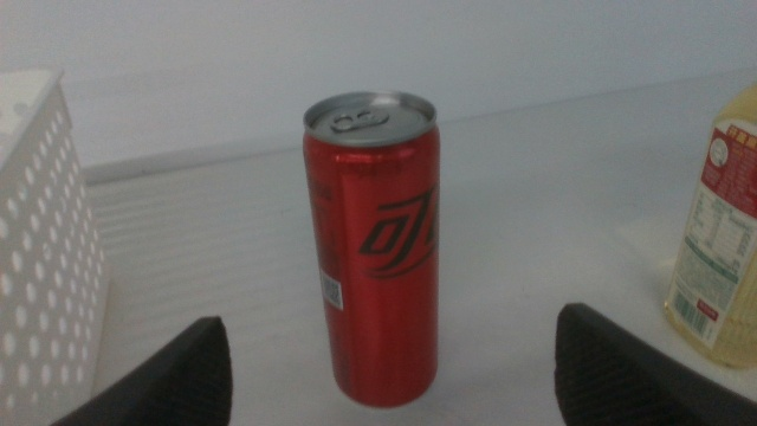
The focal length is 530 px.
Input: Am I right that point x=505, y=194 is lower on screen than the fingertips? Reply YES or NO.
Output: NO.
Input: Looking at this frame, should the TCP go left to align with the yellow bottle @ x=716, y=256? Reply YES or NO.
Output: NO.
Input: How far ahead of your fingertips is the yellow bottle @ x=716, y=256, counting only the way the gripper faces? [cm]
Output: 14.8 cm.
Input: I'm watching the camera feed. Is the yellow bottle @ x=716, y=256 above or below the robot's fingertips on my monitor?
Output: Above.
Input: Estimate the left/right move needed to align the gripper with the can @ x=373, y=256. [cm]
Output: 0.6 cm left.
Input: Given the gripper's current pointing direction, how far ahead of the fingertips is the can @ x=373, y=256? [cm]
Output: 9.1 cm.
